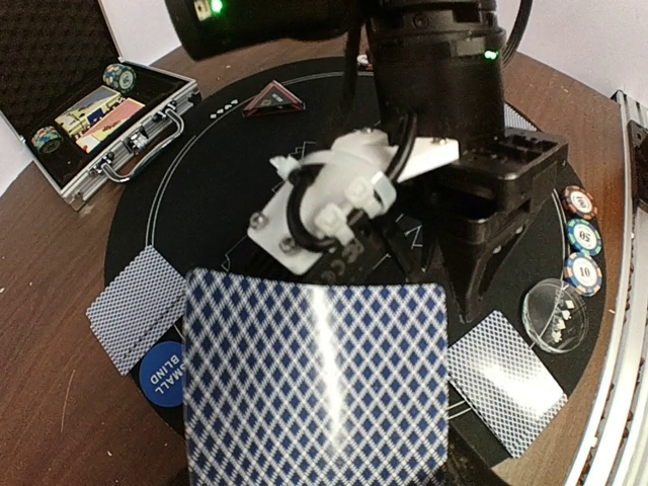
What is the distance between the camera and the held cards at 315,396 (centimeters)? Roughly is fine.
6
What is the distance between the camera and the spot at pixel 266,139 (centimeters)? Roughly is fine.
33
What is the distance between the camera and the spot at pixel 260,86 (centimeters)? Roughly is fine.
38
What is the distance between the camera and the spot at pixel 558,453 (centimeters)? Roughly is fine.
18
